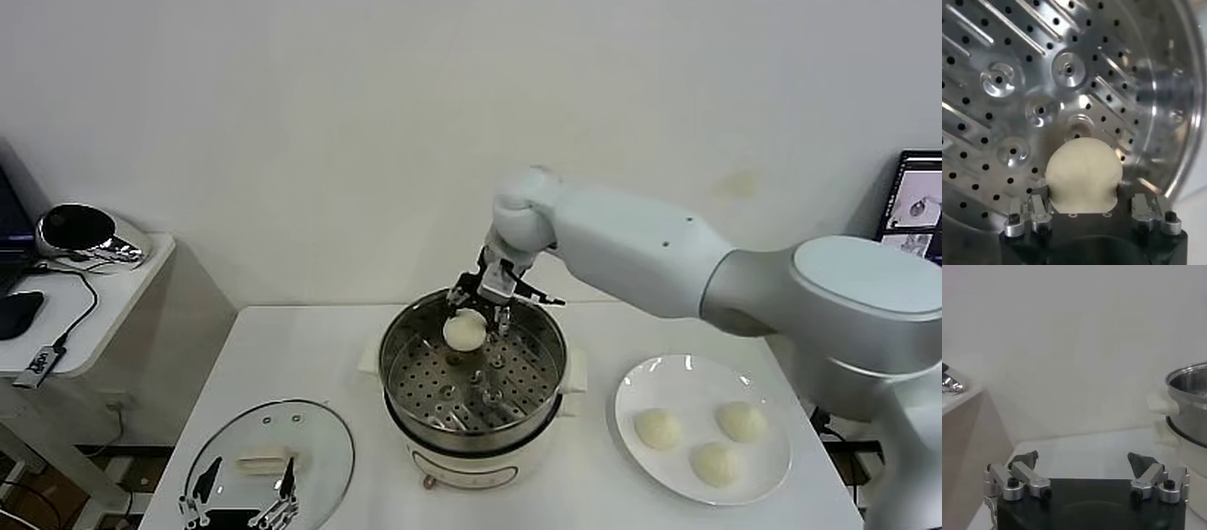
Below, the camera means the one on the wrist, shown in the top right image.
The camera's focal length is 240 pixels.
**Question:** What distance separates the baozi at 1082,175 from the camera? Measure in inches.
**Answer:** 9.0 in

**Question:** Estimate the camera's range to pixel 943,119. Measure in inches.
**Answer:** 8.4 in

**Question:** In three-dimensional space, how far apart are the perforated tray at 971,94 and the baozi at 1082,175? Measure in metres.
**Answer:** 0.135 m

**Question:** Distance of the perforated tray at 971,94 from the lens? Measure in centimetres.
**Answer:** 23.6 cm

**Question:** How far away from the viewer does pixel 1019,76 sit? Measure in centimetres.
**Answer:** 22.6 cm

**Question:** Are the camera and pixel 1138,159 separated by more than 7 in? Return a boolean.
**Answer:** true

